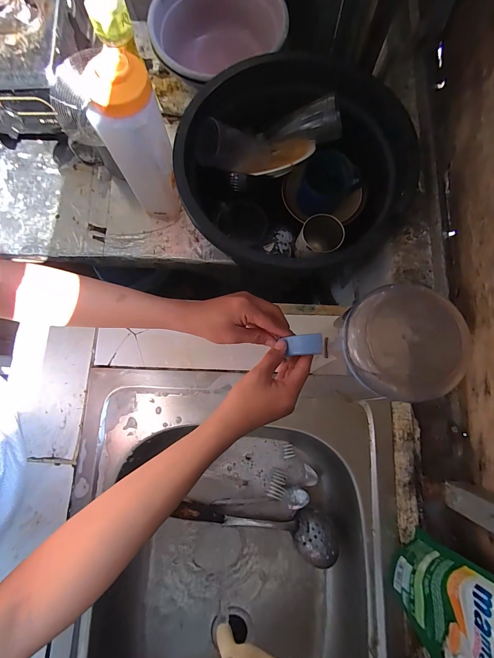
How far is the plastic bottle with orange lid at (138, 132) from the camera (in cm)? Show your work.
Edges: (104, 45), (162, 219)
Physical size ≈ 34.6 cm
Size in pixels = √((162 - 104)² + (219 - 45)²) = 183 px
Focal length ≈ 300 px
Depth = focal length × physical size / size in pixels = 300 × 34.6 / 183 = 56.7 cm
